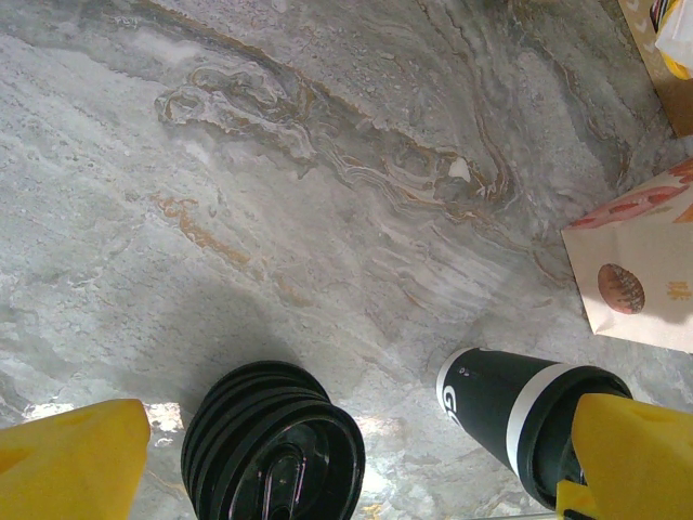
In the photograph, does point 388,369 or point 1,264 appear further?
point 388,369

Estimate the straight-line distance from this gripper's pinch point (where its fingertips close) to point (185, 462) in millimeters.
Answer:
178

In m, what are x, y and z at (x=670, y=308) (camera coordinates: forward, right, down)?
(0.321, 0.244, 0.036)

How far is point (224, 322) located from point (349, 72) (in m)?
0.196

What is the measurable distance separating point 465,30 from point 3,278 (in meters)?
0.362

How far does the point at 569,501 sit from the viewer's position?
194 mm

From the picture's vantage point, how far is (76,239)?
0.807ft

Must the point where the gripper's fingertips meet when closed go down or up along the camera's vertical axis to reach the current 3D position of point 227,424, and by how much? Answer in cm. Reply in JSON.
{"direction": "down", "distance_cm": 4.7}

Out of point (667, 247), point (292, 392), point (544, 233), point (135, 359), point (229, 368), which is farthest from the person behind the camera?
point (544, 233)

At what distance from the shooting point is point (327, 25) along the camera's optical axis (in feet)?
0.976

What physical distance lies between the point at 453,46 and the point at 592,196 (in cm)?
19.8

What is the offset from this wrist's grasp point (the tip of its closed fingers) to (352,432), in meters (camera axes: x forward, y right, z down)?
(0.138, -0.001, 0.059)

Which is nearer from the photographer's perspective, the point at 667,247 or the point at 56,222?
the point at 56,222

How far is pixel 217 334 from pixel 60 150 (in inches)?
5.58

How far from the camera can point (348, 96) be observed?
1.004 feet

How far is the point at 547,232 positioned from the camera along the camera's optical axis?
0.385m

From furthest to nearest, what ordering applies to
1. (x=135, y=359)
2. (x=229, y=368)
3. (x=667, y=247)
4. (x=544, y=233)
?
(x=544, y=233), (x=667, y=247), (x=229, y=368), (x=135, y=359)

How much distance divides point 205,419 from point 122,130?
176mm

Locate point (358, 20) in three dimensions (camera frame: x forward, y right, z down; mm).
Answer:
(306, 5, -175)

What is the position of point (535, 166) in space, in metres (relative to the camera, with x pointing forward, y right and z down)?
(0.376, 0.163, -0.084)

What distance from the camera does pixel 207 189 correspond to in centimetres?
27.3

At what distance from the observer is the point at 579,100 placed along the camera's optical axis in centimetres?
39.3

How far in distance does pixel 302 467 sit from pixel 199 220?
16.0 cm

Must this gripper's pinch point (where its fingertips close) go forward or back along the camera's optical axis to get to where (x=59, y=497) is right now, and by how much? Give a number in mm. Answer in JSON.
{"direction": "back", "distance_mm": 25}

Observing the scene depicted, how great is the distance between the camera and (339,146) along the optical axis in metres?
0.305

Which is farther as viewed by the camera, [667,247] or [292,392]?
[667,247]

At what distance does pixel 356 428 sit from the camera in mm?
232
